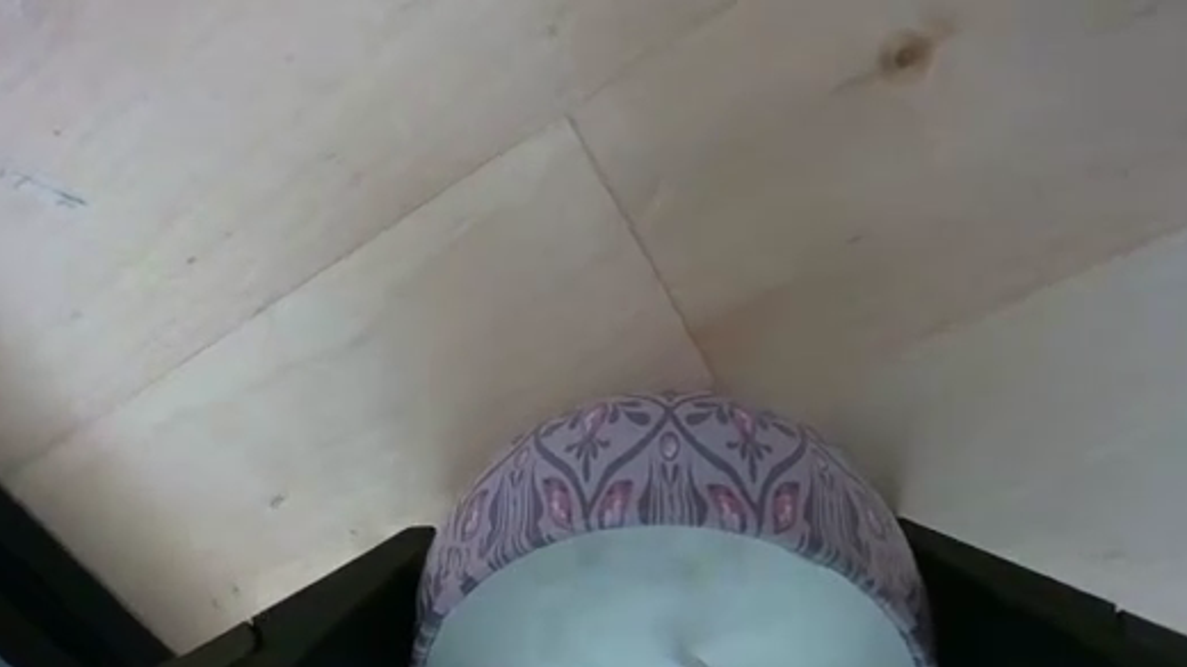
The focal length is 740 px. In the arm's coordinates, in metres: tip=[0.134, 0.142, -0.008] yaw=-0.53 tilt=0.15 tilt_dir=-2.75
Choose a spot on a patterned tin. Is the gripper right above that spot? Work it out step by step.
Patterned tin: pixel (669, 629)
Spot straight below the gripper: (647, 548)
Gap right in the image: about 0.003 m
Gap up in the image: about 0.005 m (measured in the arm's xy plane; from this camera angle, the point appears below the landing spot)
Image right, in the arm's axes = (cos(yaw), sin(yaw)) = (cos(-0.53), sin(-0.53)) = (0.863, -0.506)
Image up, in the arm's axes = (-sin(yaw), cos(yaw)) = (0.506, 0.863)
Move = gap right * image right + gap up * image up = 0.003 * (0.863, -0.506) + 0.005 * (0.506, 0.863) = (0.005, 0.003) m
New position = tip + move = (0.134, 0.142) + (0.005, 0.003) = (0.139, 0.145) m
Length of the move = sqrt(0.005^2 + 0.003^2) = 0.006 m
Lined up (within 0.02 m)? 0.006 < 0.02, so yes
